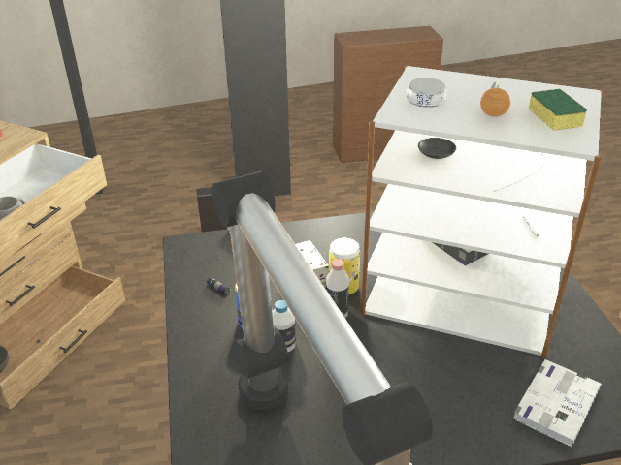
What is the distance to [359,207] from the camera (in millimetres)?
3485

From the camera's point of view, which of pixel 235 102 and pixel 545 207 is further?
pixel 235 102

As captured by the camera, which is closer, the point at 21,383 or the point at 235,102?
the point at 21,383

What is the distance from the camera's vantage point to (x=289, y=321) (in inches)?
62.51

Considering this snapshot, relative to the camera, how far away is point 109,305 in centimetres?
280.4

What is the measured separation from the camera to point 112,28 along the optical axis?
4078 mm

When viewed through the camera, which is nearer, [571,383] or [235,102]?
[571,383]

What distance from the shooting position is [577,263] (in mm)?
3104

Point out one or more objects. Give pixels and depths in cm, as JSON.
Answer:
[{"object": "book", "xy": [557, 402], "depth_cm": 147.7}, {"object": "can", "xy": [426, 92], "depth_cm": 145.6}]

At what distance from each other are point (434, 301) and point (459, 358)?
0.633 ft

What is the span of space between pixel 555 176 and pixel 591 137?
15.1cm

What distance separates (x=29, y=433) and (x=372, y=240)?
1391 mm

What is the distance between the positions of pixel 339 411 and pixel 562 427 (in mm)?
468

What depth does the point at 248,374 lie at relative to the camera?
1.422 metres

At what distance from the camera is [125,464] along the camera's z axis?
2266 mm

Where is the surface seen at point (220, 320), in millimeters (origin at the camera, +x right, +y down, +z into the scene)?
(-227, 222, 1728)

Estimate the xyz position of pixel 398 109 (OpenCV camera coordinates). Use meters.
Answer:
(0.189, -0.264, 1.467)

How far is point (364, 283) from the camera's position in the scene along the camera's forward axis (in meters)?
1.675
